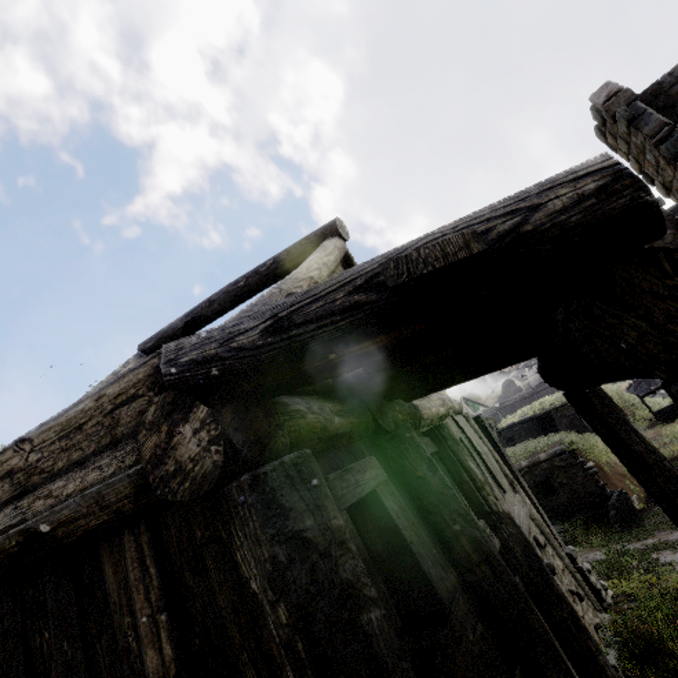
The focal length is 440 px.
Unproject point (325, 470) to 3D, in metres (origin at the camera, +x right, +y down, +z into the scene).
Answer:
(-0.10, 0.91, 3.18)

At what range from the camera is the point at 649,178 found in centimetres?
1035

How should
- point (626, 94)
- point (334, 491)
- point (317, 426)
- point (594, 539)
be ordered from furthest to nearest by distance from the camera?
point (594, 539)
point (626, 94)
point (317, 426)
point (334, 491)

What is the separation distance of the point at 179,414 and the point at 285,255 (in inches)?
222

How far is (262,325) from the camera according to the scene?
2.25 meters

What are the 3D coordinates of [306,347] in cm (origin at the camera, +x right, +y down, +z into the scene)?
(-16, 4, 215)

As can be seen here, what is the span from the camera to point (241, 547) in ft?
6.93

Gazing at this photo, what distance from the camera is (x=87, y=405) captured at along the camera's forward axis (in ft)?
9.27

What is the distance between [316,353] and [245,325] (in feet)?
1.41

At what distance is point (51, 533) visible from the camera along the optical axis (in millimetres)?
2681

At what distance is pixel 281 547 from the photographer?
2.02 m

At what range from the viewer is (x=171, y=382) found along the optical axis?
2.41 m

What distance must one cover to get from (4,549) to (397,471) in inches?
121

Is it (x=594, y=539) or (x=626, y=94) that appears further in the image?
(x=594, y=539)

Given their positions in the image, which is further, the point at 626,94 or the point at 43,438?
the point at 626,94

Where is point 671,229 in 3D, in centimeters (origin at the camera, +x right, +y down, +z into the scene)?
(1201, -402, 1607)

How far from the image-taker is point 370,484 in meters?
3.35

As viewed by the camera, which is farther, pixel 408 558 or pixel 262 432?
pixel 408 558

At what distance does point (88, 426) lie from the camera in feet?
9.13

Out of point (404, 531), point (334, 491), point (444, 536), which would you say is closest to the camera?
point (334, 491)

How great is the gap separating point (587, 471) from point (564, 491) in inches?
51.6

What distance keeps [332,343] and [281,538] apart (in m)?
0.90

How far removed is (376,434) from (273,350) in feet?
8.70
